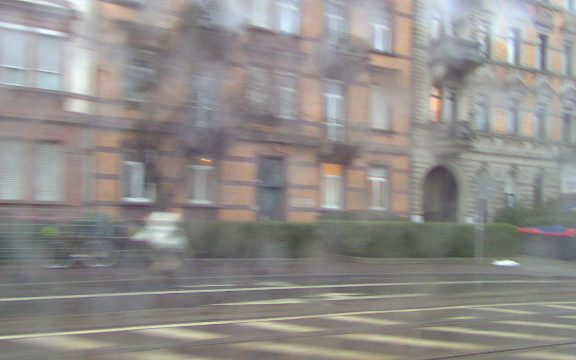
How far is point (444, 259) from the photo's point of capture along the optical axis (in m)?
16.4

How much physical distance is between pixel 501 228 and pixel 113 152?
14.7 metres

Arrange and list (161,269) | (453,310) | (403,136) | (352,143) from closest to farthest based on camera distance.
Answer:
1. (453,310)
2. (161,269)
3. (352,143)
4. (403,136)

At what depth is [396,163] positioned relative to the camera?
23.7 meters

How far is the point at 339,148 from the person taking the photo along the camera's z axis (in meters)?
22.2

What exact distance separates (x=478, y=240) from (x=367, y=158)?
6.63 metres

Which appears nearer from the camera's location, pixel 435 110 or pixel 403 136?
pixel 403 136

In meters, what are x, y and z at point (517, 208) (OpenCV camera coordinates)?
(12.13, 1.51, 26.77)

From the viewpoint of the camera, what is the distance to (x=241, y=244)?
14.2 metres

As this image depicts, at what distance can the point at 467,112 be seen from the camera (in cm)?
2589

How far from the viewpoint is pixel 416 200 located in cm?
2397

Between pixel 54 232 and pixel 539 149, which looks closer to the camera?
pixel 54 232

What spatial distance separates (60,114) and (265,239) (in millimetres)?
8495

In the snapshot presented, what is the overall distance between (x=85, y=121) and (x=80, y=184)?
2.22 meters

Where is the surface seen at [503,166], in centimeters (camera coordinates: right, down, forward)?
(1151, -66, 2716)

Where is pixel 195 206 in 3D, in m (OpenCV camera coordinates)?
(-3.72, 1.03, 18.78)

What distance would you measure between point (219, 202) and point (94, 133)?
548cm

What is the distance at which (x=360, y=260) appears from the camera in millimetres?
15990

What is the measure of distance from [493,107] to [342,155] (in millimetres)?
9896

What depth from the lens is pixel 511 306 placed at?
28.5ft

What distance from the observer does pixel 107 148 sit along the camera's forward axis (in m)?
17.2

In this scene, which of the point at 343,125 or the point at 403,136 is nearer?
the point at 343,125

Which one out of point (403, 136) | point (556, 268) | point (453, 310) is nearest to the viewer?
point (453, 310)
